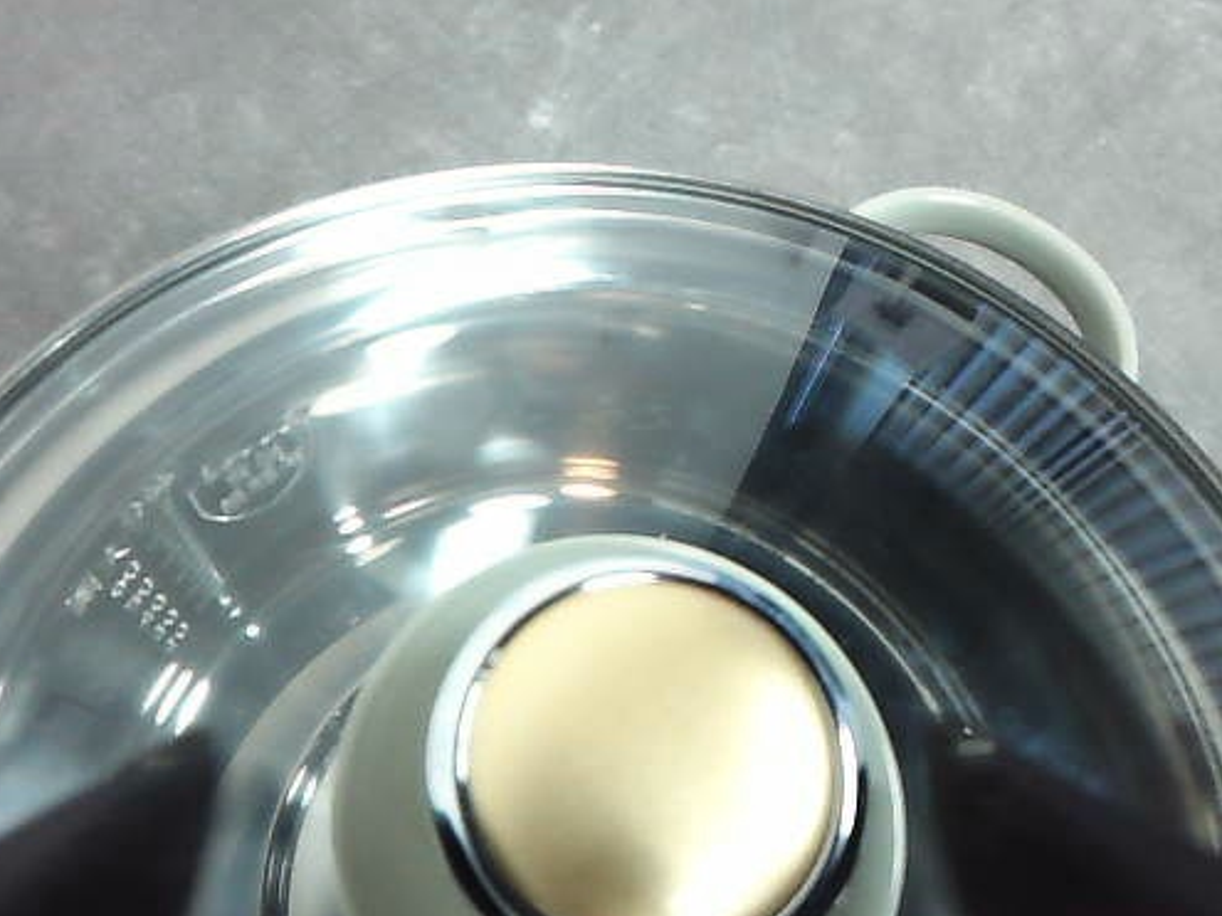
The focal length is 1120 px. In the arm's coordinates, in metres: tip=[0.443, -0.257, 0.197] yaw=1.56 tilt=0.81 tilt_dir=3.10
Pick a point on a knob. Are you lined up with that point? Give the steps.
Knob: pixel (650, 778)
Spot straight below the gripper: (570, 756)
Offset right in the picture ≈ 0.008 m
Offset up in the picture ≈ -0.006 m
Picture right, in the arm's axes = (cos(yaw), sin(yaw)) = (cos(1.56), sin(1.56)) = (0.011, 1.000)
Picture up, in the arm's axes = (-sin(yaw), cos(yaw)) = (-1.000, 0.011)
Move = offset right × picture right + offset up × picture up = 0.008 × (0.011, 1.000) + (-0.006) × (-1.000, 0.011) = (0.006, 0.008) m
Goal = tip + move = (0.443, -0.257) + (0.006, 0.008) = (0.449, -0.249) m
Distance to move = √(0.006² + 0.008²) = 0.010 m
Lined up (within 0.02 m)? 0.010 < 0.02, so yes
